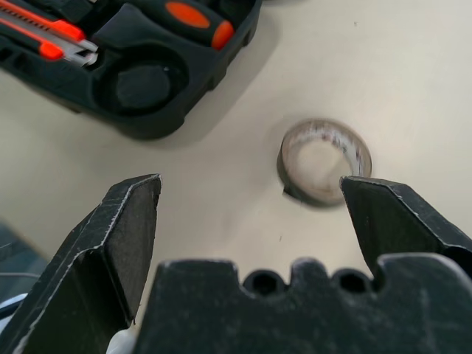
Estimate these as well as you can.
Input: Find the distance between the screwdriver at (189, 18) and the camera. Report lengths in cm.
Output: 19.5 centimeters.
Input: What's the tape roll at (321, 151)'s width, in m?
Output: 0.055 meters.
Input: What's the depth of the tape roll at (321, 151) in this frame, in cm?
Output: 17.9 centimeters.
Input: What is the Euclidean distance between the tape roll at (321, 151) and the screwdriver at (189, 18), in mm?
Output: 123 millimeters.
